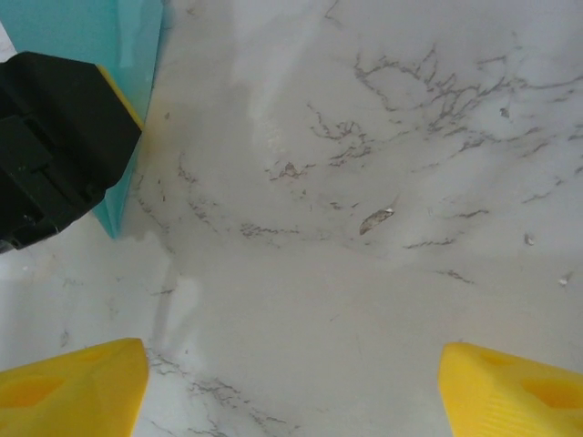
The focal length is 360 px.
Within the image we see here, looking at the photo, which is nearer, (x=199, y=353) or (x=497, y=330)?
(x=497, y=330)

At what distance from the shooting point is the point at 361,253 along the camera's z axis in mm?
137

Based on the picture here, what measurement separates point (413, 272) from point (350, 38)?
0.307 ft

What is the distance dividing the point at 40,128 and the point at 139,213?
0.229 ft

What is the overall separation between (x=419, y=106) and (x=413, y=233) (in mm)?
45

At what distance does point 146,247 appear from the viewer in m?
0.199

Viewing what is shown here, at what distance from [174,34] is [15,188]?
115mm

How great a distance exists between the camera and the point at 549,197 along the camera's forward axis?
4.23 inches

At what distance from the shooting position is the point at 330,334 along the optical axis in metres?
0.142

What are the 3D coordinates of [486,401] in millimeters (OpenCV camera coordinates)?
(40, 36, 72)

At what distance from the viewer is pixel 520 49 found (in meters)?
0.112

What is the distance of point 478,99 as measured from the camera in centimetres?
11.8

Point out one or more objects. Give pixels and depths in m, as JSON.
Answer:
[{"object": "plane", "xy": [138, 55], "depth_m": 0.203}]

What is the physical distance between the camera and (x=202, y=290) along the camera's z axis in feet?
0.580

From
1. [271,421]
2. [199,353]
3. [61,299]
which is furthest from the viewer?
[61,299]

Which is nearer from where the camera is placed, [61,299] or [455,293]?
[455,293]

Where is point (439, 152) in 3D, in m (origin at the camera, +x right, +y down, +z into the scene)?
(0.051, -0.024, 0.123)

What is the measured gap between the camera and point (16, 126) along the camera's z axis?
128 mm
